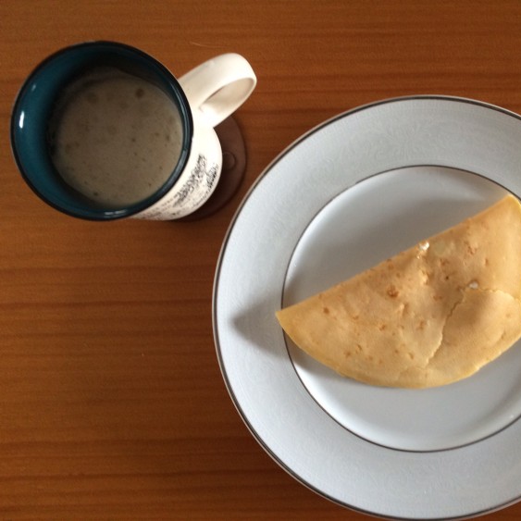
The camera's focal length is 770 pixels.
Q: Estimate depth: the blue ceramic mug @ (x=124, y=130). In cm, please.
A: 39.1
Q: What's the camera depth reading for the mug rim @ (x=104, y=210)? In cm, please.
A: 37.0
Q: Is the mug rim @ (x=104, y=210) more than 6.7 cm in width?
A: yes
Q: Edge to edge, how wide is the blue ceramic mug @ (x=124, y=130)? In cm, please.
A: 12.4
